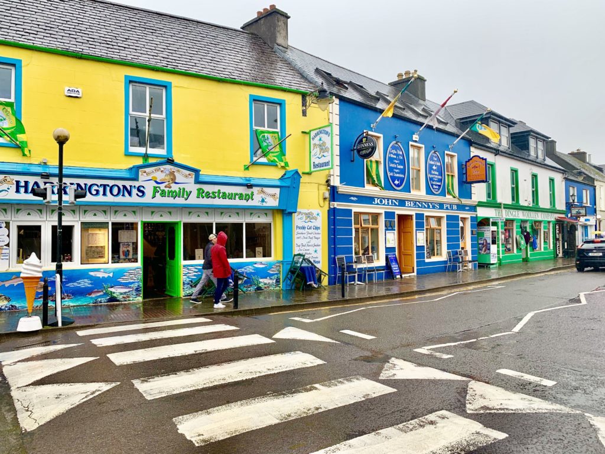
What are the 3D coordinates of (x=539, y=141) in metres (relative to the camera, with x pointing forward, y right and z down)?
(31.44, 16.68, -6.02)

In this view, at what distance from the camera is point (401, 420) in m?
4.27

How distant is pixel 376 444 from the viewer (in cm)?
375

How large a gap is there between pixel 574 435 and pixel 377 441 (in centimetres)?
176

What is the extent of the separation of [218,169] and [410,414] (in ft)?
34.1

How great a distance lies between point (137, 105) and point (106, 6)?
13.9 ft

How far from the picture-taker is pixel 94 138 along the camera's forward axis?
11594 mm

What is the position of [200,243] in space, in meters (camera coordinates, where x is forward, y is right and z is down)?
(13.37, -3.05, 0.49)

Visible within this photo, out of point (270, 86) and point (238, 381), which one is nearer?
point (238, 381)

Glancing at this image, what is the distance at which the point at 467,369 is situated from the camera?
19.5 feet

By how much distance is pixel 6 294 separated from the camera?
10.5 m

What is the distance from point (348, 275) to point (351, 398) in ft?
38.0

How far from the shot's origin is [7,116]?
10.6 metres

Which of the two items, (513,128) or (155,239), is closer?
(155,239)

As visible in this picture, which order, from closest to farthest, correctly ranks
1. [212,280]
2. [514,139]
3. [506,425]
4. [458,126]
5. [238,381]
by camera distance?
1. [506,425]
2. [238,381]
3. [212,280]
4. [458,126]
5. [514,139]

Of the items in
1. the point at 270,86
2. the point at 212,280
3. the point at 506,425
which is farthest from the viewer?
the point at 270,86

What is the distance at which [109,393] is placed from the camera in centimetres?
499

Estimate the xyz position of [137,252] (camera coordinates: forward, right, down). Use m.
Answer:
(12.27, -4.54, 0.69)

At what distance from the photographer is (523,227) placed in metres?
28.2

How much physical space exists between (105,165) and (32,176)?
174 centimetres

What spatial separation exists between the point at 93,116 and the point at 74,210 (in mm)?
2521

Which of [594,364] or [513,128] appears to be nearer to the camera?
[594,364]

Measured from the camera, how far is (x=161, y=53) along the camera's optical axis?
43.3ft
